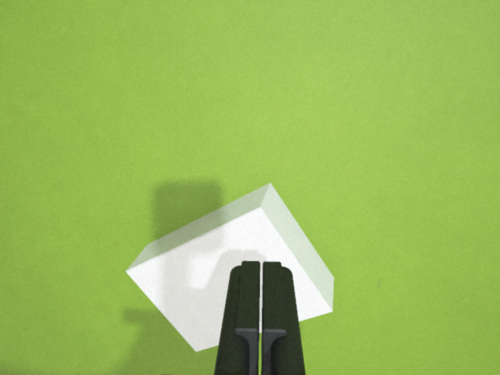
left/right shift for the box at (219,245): left by 0.021 m
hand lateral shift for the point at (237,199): left by 0.014 m
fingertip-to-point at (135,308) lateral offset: left by 0.092 m
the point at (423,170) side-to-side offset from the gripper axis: right by 0.076 m
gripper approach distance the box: 0.051 m
